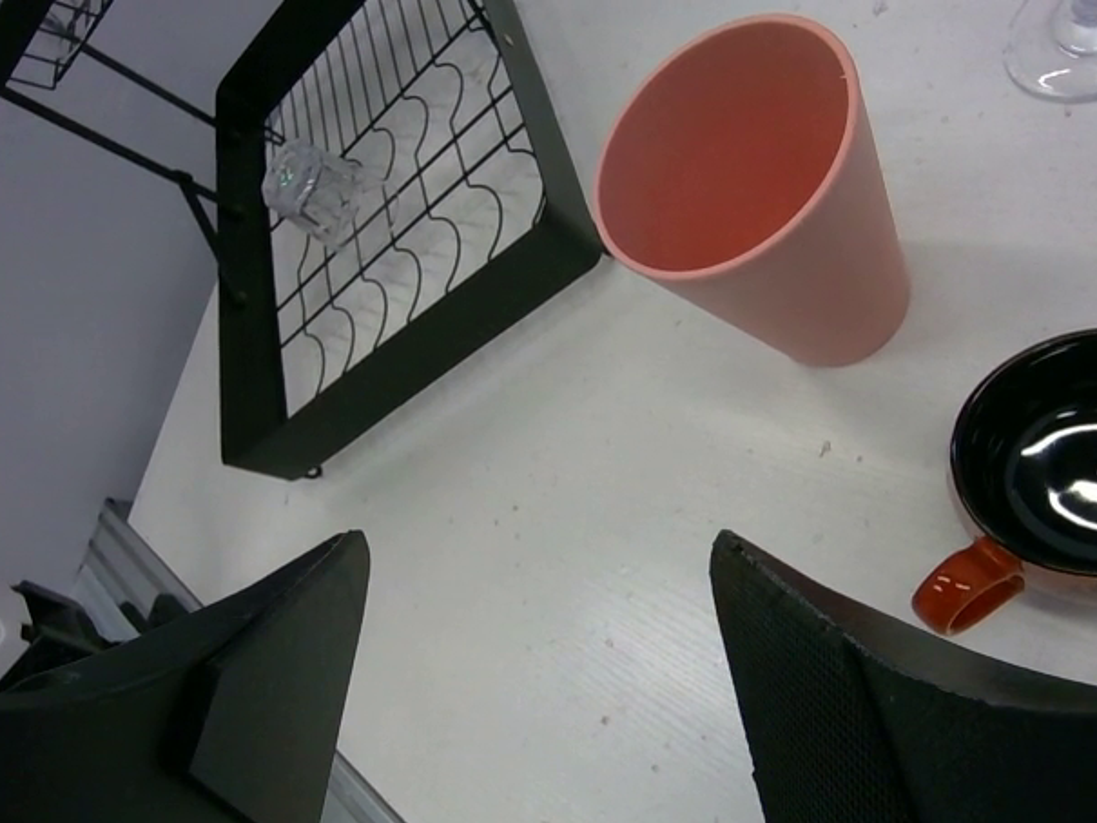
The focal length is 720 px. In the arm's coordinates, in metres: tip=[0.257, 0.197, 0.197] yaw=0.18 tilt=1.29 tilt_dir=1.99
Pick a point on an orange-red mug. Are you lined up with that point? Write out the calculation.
Orange-red mug: at (1029, 443)
Where the gripper would land if it went straight down: (827, 607)
Gap right in the picture ≈ 0.080 m
Gap up in the picture ≈ 0.048 m
Picture right, in the arm's axes = (cos(yaw), sin(yaw)) = (cos(0.18), sin(0.18)) = (0.984, 0.179)
Picture up, in the arm's axes = (-sin(yaw), cos(yaw)) = (-0.179, 0.984)
Move = gap right * picture right + gap up * picture up = 0.080 * (0.984, 0.179) + 0.048 * (-0.179, 0.984) = (0.070, 0.062) m
New position = tip + move = (0.257, 0.197) + (0.070, 0.062) = (0.327, 0.259) m
Distance to move = sqrt(0.070^2 + 0.062^2) = 0.094 m
Lined up (within 0.02 m)? 0.094 >= 0.02, so no
